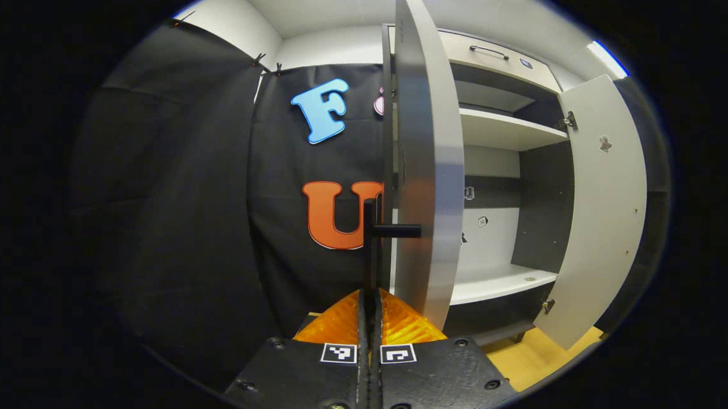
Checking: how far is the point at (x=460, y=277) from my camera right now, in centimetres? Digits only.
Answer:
53.3
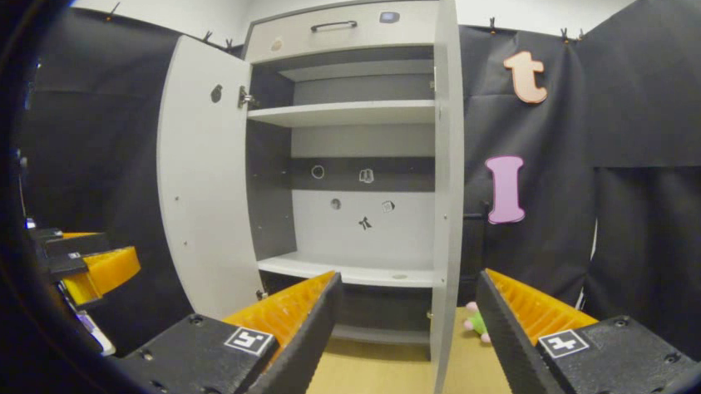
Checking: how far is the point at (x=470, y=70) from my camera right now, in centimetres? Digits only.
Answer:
95.4
